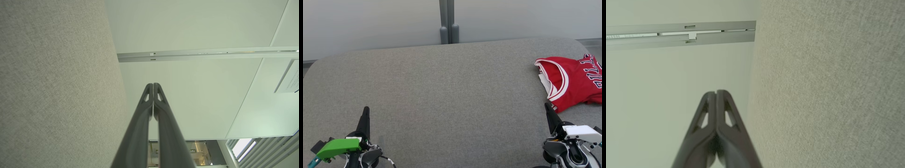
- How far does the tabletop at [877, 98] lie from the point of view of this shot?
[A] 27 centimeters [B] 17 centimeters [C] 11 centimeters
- B
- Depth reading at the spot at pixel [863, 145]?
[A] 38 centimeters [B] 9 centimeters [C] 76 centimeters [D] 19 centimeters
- D
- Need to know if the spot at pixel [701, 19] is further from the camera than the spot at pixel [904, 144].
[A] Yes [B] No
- A
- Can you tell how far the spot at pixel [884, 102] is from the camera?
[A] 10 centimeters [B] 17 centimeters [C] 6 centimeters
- B
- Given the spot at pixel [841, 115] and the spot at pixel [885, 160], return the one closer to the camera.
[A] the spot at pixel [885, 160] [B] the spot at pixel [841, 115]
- A
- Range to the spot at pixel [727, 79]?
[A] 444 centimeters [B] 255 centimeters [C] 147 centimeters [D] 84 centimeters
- D
